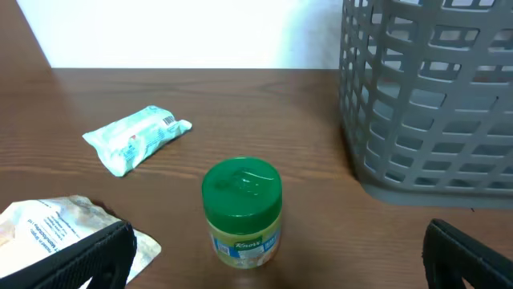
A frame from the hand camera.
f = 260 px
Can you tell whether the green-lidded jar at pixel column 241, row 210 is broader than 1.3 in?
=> yes
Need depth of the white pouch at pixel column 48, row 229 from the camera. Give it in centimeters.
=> 22.0 cm
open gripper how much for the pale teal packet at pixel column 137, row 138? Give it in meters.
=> 0.061 m
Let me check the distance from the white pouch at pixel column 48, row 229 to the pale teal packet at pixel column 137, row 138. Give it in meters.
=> 0.152 m
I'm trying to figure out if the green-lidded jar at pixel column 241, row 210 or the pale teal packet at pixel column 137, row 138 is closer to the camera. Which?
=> the green-lidded jar
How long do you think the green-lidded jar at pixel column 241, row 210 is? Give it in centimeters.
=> 9.9 cm
